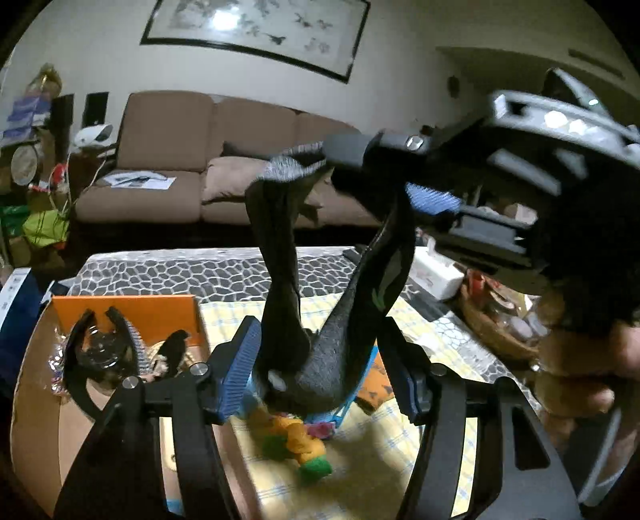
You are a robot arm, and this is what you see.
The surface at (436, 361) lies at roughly 40.5 cm from the camera.
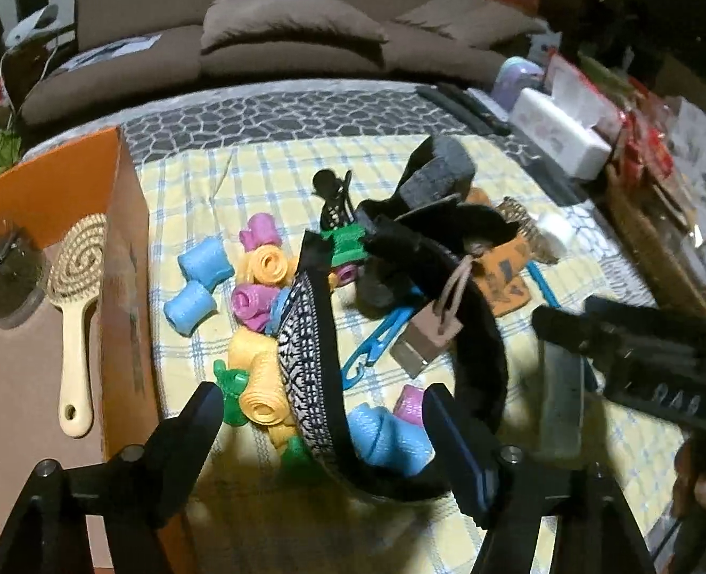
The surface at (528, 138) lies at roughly 45.3 cm from the camera.
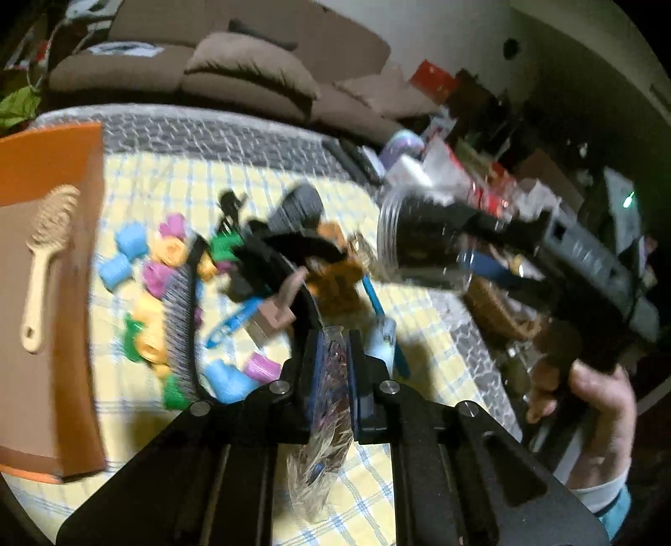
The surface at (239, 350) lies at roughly 21.0 cm from the camera.
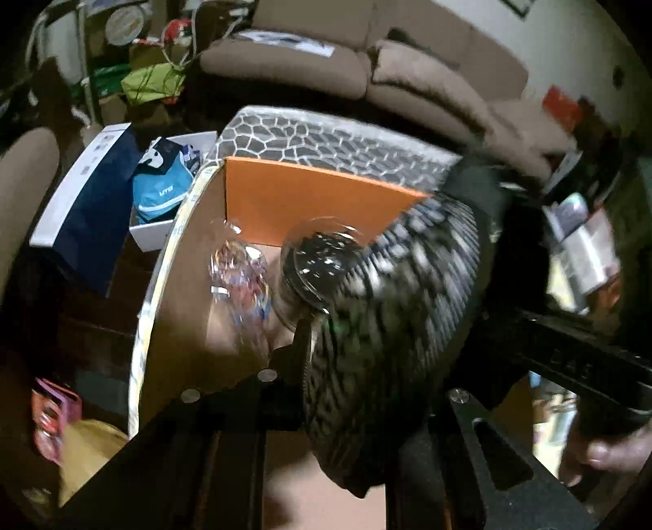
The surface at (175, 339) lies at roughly 11.6 cm from the camera.
